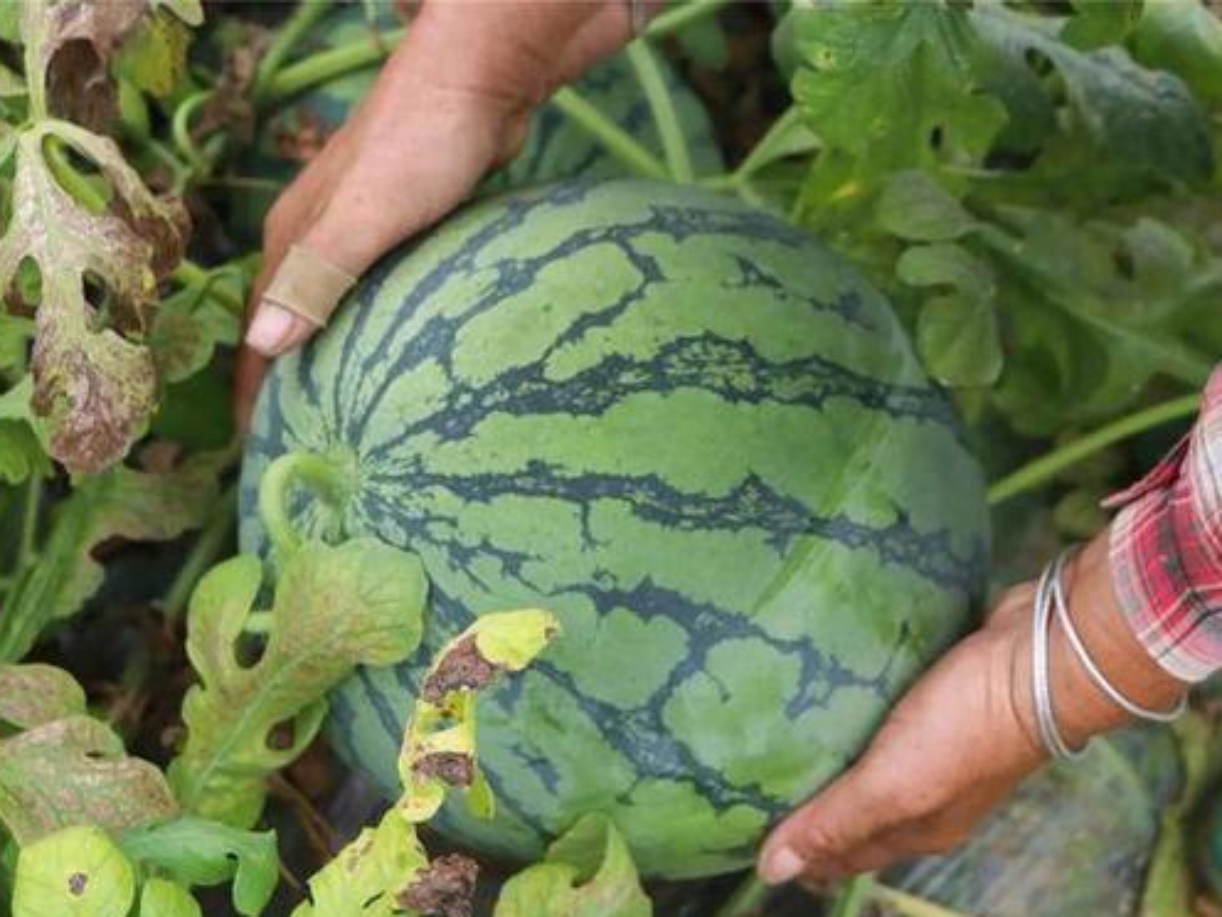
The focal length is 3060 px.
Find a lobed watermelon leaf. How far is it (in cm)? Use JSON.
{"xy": [289, 664], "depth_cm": 89.1}
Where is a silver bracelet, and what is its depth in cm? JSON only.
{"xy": [1043, 669], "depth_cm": 90.0}
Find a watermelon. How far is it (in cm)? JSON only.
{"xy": [641, 506], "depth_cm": 87.6}
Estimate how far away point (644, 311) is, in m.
0.89
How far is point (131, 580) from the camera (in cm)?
108.0
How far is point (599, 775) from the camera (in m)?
0.90
